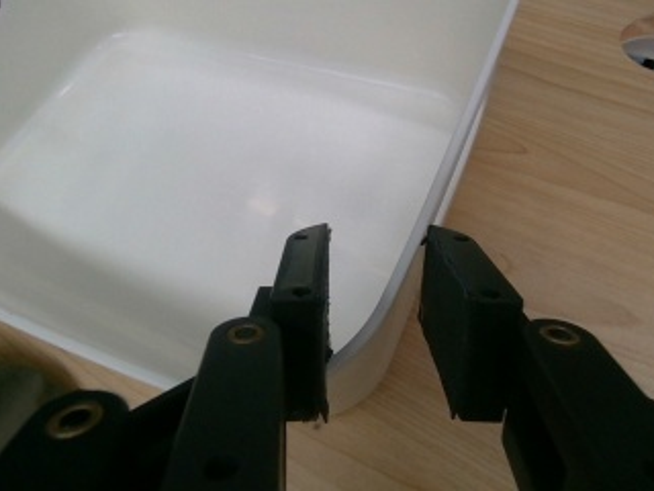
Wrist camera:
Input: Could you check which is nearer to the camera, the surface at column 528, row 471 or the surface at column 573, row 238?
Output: surface at column 528, row 471
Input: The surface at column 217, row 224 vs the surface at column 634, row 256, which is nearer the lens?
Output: surface at column 634, row 256
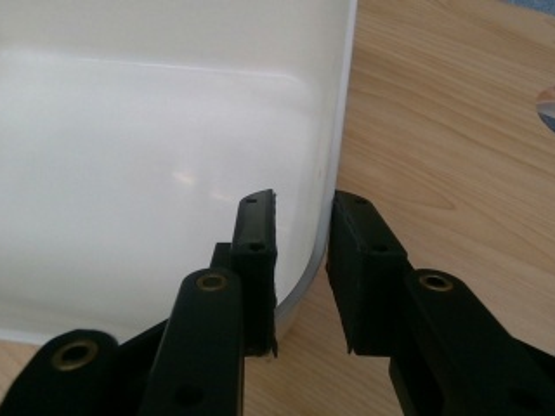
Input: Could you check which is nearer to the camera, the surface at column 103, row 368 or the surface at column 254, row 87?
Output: surface at column 103, row 368
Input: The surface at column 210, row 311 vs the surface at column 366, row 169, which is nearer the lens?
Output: surface at column 210, row 311
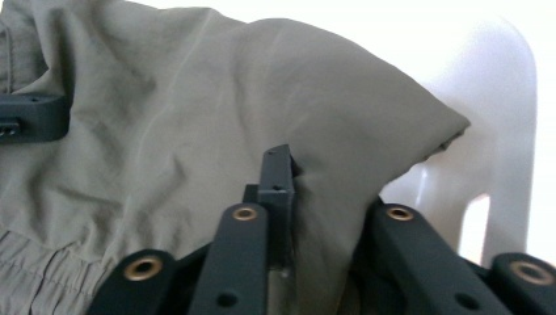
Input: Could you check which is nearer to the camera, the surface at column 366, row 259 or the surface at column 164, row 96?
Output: surface at column 366, row 259
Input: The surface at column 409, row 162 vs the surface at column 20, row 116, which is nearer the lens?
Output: surface at column 409, row 162
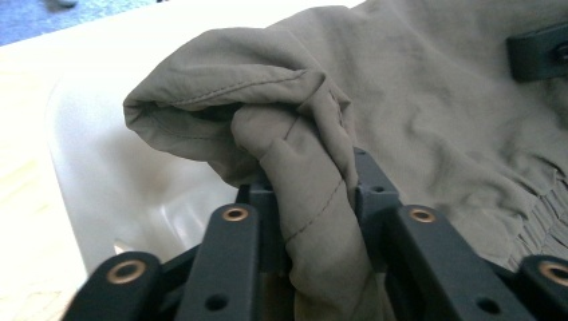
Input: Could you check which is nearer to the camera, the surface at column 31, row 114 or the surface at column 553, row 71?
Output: surface at column 553, row 71
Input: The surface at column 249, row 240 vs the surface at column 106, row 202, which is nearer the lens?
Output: surface at column 249, row 240
